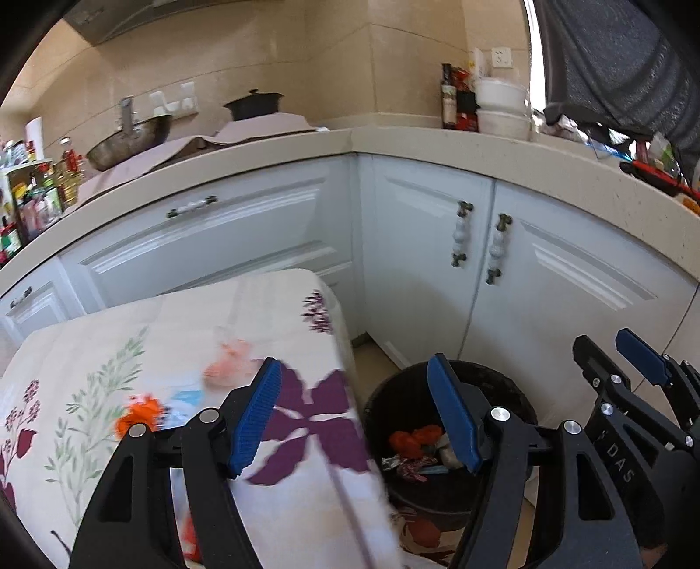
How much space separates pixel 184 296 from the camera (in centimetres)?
32.6

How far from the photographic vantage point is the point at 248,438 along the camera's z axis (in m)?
0.075

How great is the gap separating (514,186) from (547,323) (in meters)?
0.208

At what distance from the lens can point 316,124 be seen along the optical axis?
0.968 meters

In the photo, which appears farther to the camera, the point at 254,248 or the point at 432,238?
the point at 254,248

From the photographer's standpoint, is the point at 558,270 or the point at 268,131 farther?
the point at 268,131

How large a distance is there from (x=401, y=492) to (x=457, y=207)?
490 mm

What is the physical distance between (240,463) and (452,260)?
0.441 m

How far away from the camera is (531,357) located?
0.371 meters

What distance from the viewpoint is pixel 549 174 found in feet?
0.761

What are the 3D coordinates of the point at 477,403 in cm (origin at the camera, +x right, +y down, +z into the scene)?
(4.2, 3.8, 8.0)

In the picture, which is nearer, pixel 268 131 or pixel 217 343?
pixel 217 343

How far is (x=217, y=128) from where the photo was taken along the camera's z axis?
2.662ft

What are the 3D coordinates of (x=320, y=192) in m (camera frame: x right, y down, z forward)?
(-0.083, -0.253, 0.632)

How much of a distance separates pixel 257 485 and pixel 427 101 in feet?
3.224

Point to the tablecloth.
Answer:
(109, 350)

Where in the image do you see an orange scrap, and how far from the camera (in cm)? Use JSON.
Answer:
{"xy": [139, 412], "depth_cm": 13.8}

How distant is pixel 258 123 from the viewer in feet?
1.958

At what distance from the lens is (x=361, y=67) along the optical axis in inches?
23.47
